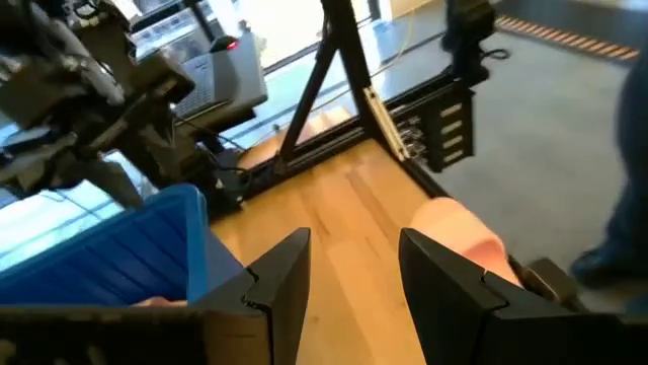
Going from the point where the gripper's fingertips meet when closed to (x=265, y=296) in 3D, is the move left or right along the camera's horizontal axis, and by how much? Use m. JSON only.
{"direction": "left", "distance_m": 0.022}

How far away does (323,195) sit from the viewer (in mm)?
656

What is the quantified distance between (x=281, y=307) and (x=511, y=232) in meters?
1.570

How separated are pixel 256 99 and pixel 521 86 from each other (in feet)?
6.467

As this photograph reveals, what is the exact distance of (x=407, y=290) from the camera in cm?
9.7

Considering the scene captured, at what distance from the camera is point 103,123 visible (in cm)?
33.3

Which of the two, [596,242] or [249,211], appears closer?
[249,211]

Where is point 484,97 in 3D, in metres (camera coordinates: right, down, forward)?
(1.056, -0.590, 2.184)

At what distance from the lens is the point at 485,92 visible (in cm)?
222.0

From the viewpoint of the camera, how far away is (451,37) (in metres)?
0.749

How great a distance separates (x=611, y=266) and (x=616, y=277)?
0.051m

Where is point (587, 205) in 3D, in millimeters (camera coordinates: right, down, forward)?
(1118, 83, 1389)

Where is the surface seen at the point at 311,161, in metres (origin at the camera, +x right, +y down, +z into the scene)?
(-0.035, -0.053, 0.726)

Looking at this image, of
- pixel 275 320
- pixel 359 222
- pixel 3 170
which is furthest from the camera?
pixel 359 222

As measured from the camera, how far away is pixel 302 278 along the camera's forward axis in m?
0.084

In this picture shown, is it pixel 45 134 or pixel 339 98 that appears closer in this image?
pixel 45 134

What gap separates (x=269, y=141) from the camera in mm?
798

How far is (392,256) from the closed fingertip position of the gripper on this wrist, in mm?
416

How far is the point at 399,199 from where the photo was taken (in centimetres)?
58.9

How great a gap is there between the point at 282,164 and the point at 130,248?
0.339 m

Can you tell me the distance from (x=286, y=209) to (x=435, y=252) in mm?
584

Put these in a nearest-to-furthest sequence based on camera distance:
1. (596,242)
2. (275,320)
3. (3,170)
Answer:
(275,320)
(3,170)
(596,242)

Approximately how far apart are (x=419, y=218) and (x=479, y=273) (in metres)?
0.445

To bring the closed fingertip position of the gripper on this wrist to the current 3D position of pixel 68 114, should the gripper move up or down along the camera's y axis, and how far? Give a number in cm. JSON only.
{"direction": "up", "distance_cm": 8.9}

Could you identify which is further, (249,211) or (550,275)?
(249,211)

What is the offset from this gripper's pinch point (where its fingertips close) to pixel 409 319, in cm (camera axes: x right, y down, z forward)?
(9.7, 15.5, 31.4)

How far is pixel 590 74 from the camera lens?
2.026 m
